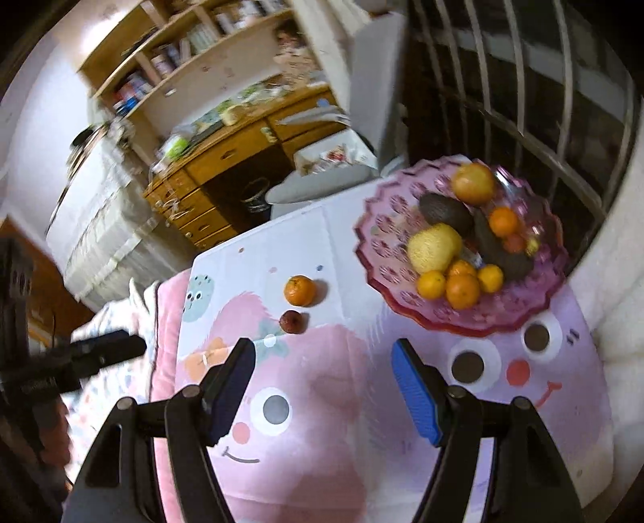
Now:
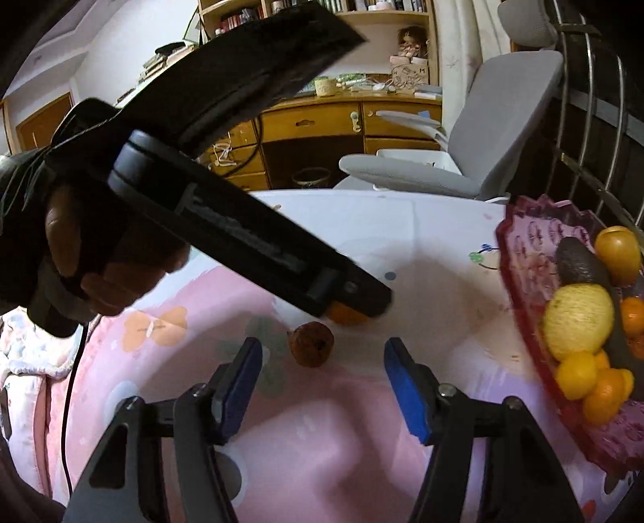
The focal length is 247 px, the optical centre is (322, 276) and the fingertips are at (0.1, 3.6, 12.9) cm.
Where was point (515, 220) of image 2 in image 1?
[372, 207]
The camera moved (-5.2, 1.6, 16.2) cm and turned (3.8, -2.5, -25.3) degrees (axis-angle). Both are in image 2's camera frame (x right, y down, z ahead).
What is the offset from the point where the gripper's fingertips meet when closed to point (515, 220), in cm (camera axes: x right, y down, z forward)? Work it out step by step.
In image 1: (372, 207)
Lens distortion: too large to triangulate
Depth by eye ≈ 16.2 cm
Right of the camera ≈ 16.8 cm
Down from the camera ≈ -4.8 cm
From the fingertips = (right, down, depth) - fingertips = (16.8, -4.8, 16.2) - (0.1, 3.6, 12.9) = (16.7, -8.4, 3.3) cm
Between the fingers? no
